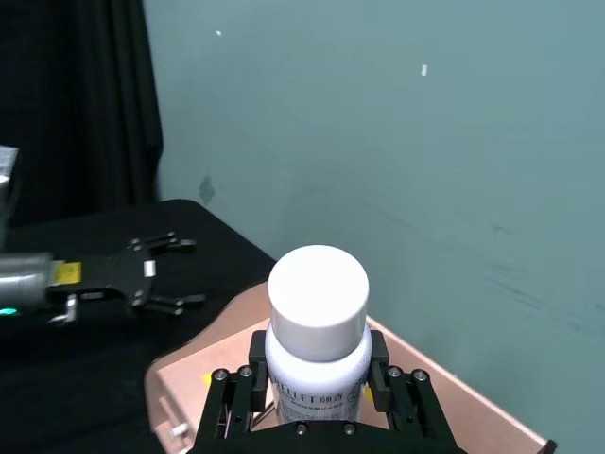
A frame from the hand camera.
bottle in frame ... yes
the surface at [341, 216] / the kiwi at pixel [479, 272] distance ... can't see any kiwi
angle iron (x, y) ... can't see any angle iron
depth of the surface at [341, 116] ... 518 mm
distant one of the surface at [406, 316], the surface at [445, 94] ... the surface at [406, 316]
